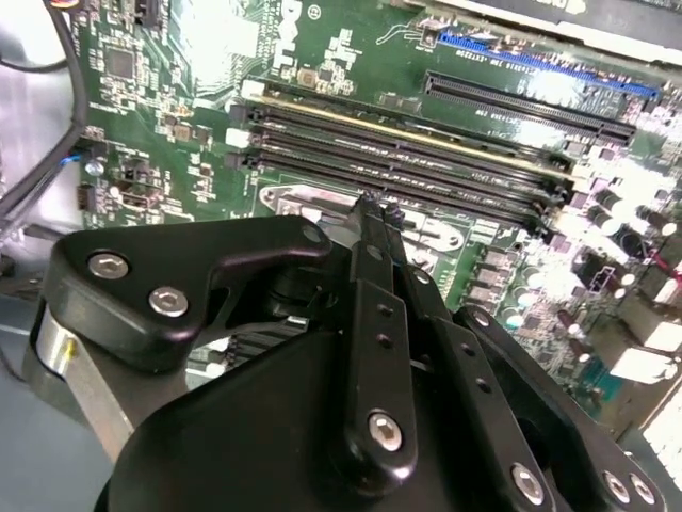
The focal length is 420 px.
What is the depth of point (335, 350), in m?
0.085
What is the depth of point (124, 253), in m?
0.076
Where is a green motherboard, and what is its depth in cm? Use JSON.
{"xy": [524, 149], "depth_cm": 18.7}
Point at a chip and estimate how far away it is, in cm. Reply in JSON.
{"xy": [119, 59], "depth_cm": 18.4}
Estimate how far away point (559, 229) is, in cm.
18.8
